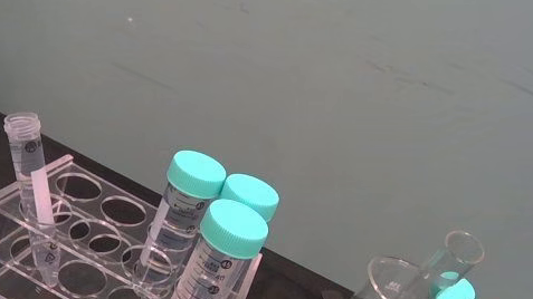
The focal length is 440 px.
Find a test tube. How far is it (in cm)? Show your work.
Pixel: (194, 175)
Endpoints: (153, 282), (204, 154)
Apparent span = √((204 − 153)² + (282 − 154)²) = 138 px
Real span ≈ 8.6 cm
Depth = focal length × real span / apparent span = 440 × 8.6 / 138 = 27.4 cm
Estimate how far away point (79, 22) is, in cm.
80.7
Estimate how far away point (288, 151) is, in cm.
77.8
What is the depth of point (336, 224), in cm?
80.1
